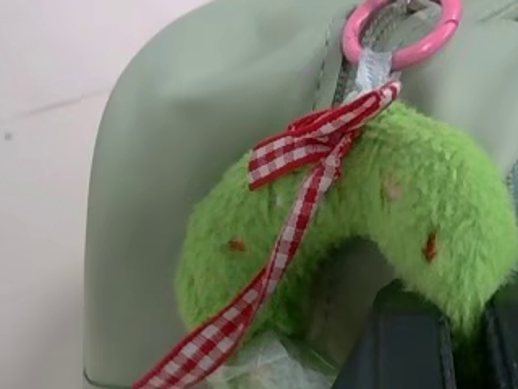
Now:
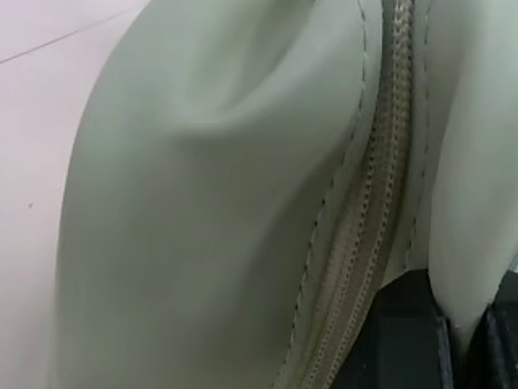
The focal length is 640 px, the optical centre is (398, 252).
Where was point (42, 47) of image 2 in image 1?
hidden
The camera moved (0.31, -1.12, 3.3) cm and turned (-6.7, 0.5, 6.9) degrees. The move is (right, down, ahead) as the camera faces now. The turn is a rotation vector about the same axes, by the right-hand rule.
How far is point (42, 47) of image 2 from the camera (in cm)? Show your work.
Match in image 1: hidden, so can't triangulate
Depth ≈ 31.6 cm
